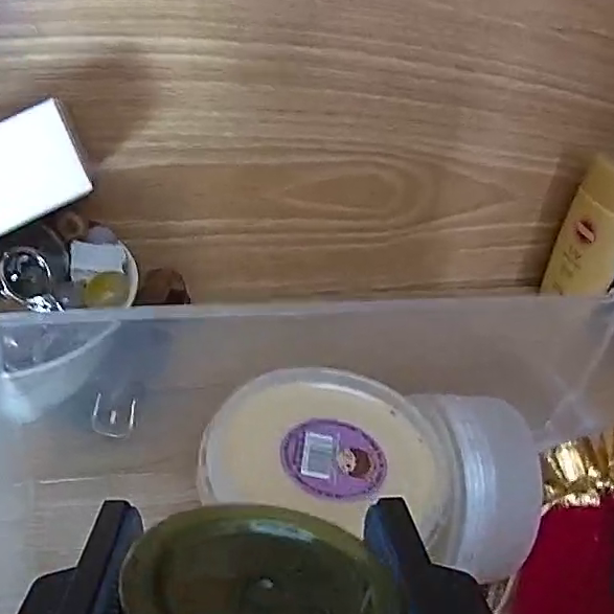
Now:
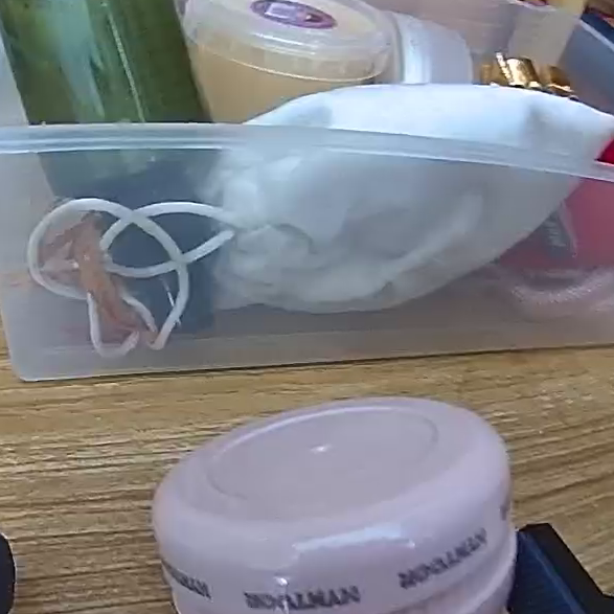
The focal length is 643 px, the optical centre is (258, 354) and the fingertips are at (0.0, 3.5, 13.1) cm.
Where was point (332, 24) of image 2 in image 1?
[381, 472]
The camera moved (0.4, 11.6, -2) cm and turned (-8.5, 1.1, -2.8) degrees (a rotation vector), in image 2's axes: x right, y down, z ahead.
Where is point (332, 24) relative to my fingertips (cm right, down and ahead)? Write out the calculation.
In image 1: (381, 472)
Lens distortion: too large to triangulate
Estimated depth ≈ 19.1 cm
Right of the camera ≈ 2.4 cm
Down from the camera ≈ -10.9 cm
Offset = (right, down, depth) − fingertips = (2.4, -10.9, 19.1) − (0.0, 3.5, 13.1) = (2.4, -14.4, 6.0) cm
Would the fingertips close on that exact spot? no
